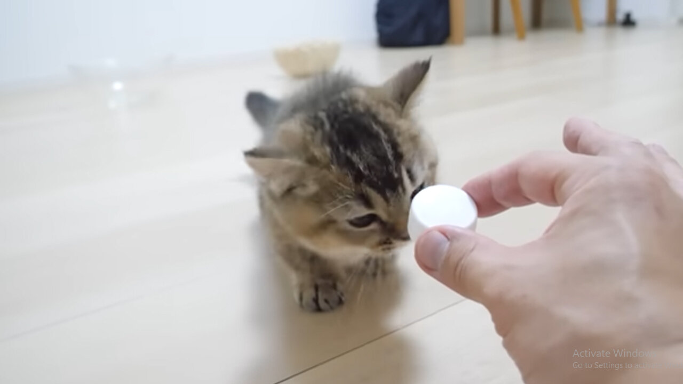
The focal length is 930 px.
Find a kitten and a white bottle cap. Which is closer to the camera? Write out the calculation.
Kitten: pixel (339, 177), depth ≈ 48.0 cm
White bottle cap: pixel (441, 209), depth ≈ 43.1 cm
Depths: 43.1 < 48.0
Closer: white bottle cap
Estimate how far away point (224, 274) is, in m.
0.56
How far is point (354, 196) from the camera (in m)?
0.48
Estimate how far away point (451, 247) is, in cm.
37.2
